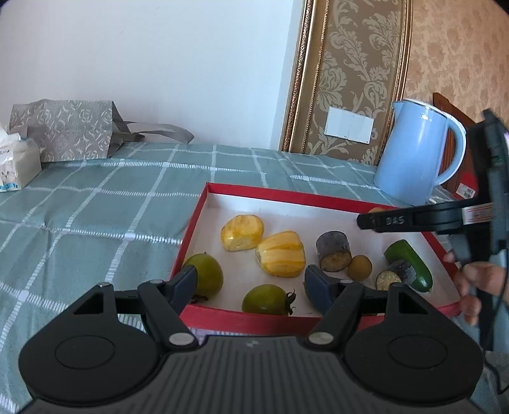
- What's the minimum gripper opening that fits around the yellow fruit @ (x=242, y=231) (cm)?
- 4.4 centimeters
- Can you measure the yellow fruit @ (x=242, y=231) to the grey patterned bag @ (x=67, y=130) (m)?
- 0.421 meters
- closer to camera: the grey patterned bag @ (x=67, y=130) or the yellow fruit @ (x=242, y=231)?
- The yellow fruit
